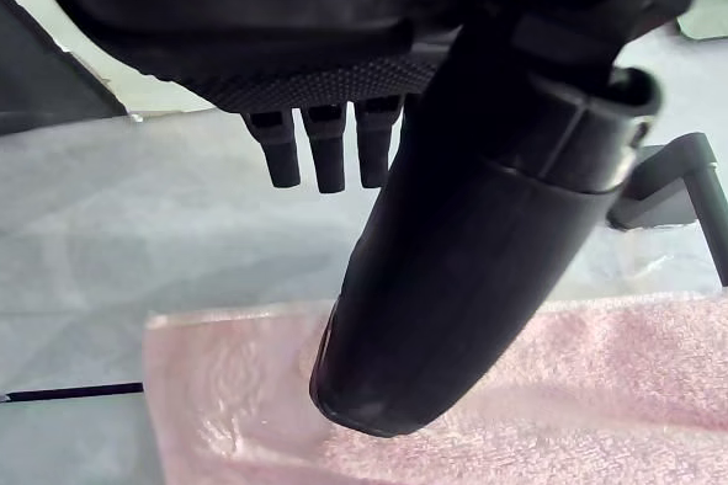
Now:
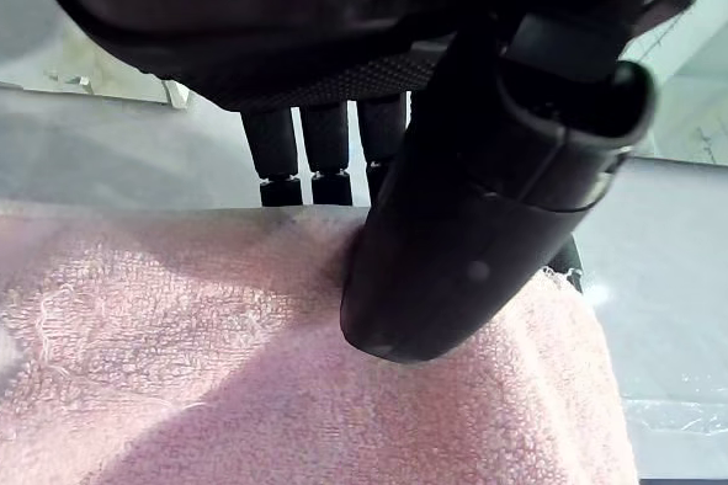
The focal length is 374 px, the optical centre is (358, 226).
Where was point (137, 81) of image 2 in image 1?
hidden
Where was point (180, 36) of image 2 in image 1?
on the gripper
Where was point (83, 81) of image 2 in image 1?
hidden
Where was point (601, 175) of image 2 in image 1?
on the gripper
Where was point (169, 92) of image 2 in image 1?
hidden
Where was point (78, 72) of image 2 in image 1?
hidden
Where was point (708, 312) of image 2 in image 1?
out of view
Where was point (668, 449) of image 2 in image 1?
out of view
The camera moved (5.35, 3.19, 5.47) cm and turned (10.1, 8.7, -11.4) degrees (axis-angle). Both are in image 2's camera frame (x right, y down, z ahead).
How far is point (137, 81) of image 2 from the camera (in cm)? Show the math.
Same point in image 1: hidden, so can't triangulate
Estimated depth: about 22.9 cm
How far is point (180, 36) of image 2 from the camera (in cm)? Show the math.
Same point in image 1: it moves with the camera, so can't triangulate
Estimated depth: about 5.0 cm
